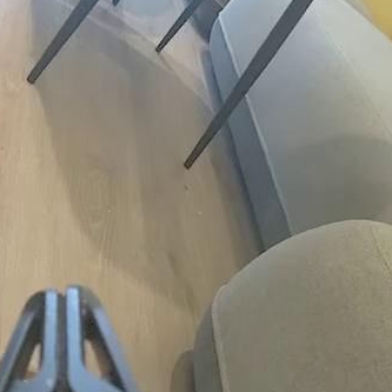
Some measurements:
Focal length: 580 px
Give an estimate of the distance between the spot at pixel (309, 367) and the spot at pixel (7, 13). Use m. Just the number.
0.933
What's the range from the camera to the spot at pixel (7, 13)? Use m. Just the number.
1.169
distance from the spot at pixel (284, 159) to the spot at pixel (177, 210)? Use m. Just the number.
0.270
